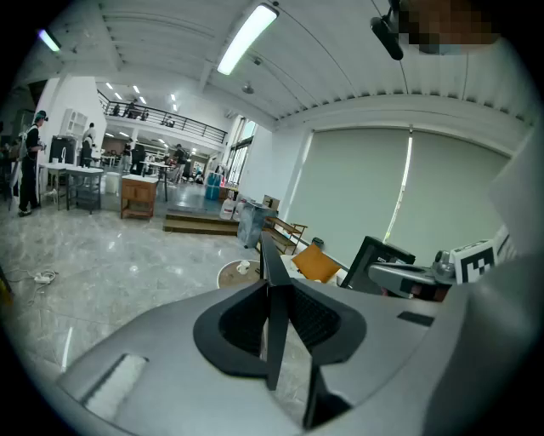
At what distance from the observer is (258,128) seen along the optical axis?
3614 millimetres

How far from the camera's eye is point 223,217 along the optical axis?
279.6 cm

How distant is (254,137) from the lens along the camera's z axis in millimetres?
3753

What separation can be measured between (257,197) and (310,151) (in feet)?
5.390

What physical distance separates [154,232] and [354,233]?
304.9cm

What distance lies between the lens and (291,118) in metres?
2.347

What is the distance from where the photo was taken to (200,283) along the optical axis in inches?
47.18

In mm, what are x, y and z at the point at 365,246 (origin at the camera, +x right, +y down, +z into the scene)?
(706, 222, 854)

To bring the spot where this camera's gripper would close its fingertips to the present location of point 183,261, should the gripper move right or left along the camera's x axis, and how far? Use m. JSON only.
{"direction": "left", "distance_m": 1.160}

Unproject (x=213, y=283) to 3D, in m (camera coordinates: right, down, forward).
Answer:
(-0.673, 0.735, 1.274)

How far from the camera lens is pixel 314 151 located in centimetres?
221.2

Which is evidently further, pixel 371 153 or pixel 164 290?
pixel 371 153

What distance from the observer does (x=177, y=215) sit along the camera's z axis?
84.15 inches

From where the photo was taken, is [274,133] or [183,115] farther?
[183,115]

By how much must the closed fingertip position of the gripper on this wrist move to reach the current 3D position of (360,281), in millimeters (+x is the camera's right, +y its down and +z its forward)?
(675, 449, 728)

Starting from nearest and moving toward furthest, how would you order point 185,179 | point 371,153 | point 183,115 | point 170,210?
1. point 371,153
2. point 170,210
3. point 183,115
4. point 185,179

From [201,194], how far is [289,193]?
331.2cm

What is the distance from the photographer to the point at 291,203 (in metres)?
2.547

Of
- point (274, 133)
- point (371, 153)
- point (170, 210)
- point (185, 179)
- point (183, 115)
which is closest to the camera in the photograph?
point (371, 153)

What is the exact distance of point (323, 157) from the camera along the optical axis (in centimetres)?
204.6

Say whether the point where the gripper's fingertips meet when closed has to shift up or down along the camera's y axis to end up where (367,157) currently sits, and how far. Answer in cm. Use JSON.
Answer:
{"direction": "up", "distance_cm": 90.4}

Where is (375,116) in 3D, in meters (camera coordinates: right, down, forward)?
(1.411, -1.413, 1.228)

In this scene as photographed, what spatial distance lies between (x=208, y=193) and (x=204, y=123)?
365.4 centimetres

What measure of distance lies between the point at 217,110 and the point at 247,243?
6.153 metres

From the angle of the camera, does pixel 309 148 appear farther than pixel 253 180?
No

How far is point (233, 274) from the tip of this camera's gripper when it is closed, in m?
0.997

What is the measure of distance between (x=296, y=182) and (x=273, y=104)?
1.728 meters
